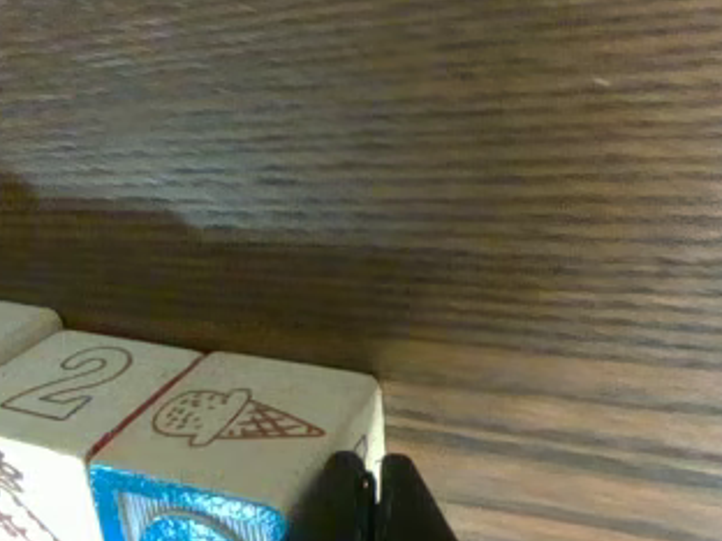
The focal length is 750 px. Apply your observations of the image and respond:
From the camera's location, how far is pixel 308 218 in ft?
0.352

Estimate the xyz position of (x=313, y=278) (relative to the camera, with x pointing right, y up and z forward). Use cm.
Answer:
(-0.7, -0.1, 11.1)

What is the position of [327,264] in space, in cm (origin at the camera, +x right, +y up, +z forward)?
(-0.5, 0.1, 10.9)

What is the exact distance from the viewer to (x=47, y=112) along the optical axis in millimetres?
118

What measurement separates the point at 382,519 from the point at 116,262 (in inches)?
2.70

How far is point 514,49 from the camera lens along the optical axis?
0.087 metres

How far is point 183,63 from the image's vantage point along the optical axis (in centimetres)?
10.5

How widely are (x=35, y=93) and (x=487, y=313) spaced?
78mm

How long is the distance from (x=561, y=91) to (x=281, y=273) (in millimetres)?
49

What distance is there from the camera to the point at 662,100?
84 millimetres

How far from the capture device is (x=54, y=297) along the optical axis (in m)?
0.134

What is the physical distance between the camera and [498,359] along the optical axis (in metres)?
0.105

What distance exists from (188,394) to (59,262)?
0.039m

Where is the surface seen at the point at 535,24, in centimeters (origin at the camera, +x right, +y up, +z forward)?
(2.0, 2.9, 8.5)

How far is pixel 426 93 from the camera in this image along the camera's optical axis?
9.3 centimetres

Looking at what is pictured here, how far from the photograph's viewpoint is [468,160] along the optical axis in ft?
0.312

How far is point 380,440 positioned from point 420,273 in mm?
28

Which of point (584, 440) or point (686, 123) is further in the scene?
point (584, 440)

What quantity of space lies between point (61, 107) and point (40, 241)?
26 millimetres
